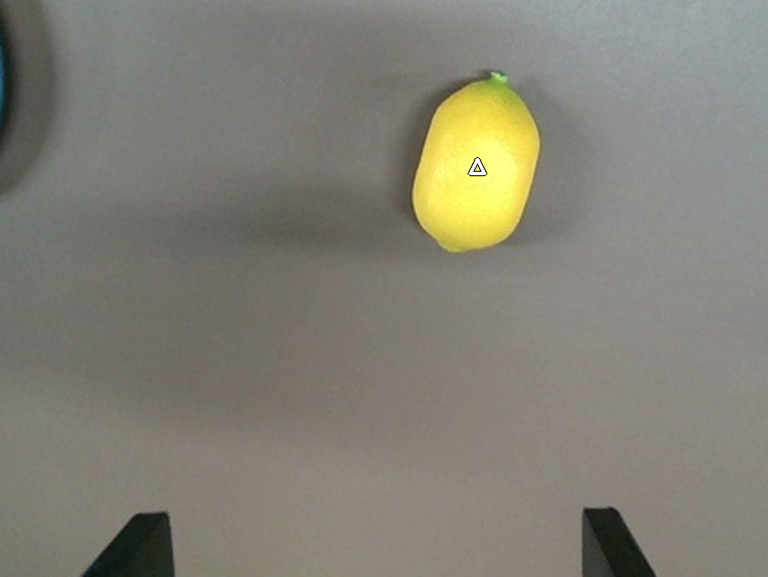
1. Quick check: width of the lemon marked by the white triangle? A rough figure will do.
2 inches.
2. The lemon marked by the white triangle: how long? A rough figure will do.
4 inches.
